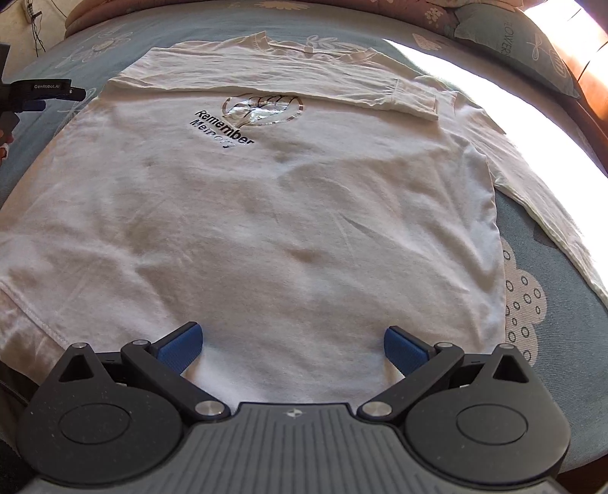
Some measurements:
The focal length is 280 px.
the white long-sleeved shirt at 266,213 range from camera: 18.2cm
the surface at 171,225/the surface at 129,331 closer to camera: The surface at 129,331
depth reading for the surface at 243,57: 30.9cm
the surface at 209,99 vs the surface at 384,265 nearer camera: The surface at 384,265
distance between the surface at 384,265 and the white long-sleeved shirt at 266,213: 8.2cm
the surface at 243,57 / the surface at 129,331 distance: 36.1cm
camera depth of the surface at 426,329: 15.1cm
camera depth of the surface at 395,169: 20.7cm
